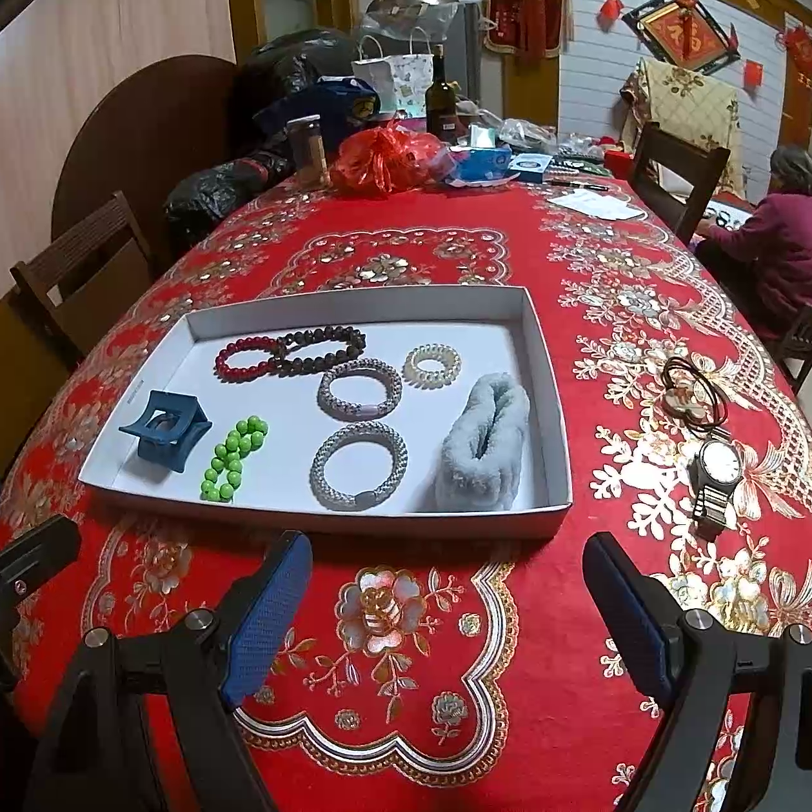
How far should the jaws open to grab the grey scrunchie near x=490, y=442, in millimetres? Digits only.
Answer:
39
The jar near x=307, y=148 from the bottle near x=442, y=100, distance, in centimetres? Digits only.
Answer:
35.1
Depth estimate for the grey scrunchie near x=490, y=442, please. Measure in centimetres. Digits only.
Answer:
19.3
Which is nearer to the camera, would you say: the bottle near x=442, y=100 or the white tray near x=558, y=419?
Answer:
white tray
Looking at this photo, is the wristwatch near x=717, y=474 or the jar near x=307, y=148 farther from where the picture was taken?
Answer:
jar
